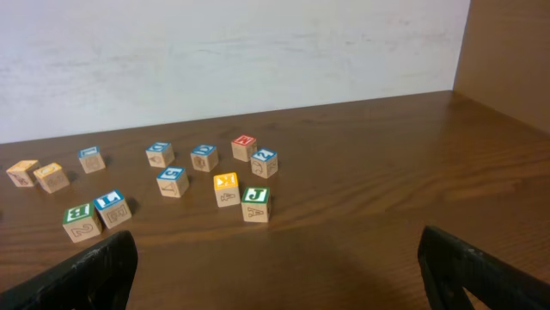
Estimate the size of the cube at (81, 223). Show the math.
Actual size ≈ 4.1 cm
Edge pixels: (75, 206), (87, 239)
Size in pixels = √((87 - 75)² + (239 - 206)²) = 35 px
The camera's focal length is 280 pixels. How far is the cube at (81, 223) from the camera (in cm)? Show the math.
Distance = focal length × actual size / size in pixels = 280 × 4.1 / 35 = 32.8 cm
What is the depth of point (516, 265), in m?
0.26
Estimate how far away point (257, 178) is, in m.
0.41
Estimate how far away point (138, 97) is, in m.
0.57
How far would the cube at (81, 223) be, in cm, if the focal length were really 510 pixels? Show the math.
Distance = focal length × actual size / size in pixels = 510 × 4.1 / 35 = 59.7 cm
